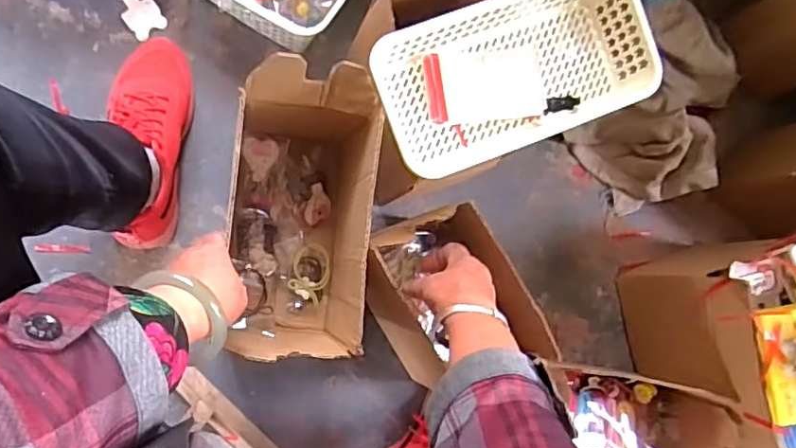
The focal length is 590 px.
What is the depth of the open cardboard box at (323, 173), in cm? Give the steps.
Opposite edges: (300, 56), (271, 362)
Actual size ~ 32.0 cm
Size in pixels = sqrt((300 - 271)**2 + (362 - 56)**2) = 307 px
Depth = focal length * actual size / size in pixels = 590 * 32.0 / 307 = 61.5 cm
